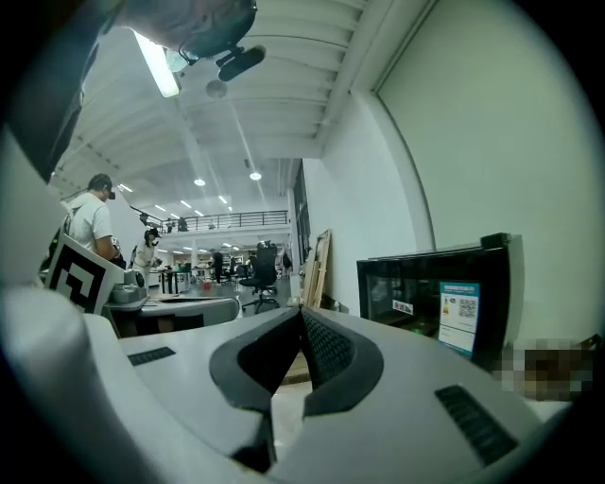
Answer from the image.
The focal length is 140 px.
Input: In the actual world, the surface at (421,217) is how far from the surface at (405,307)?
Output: It's about 766 mm.
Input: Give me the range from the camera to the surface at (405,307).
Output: The depth is 286 mm.
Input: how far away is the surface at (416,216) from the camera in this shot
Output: The depth is 762 mm.
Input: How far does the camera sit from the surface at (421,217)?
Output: That's 761 mm.
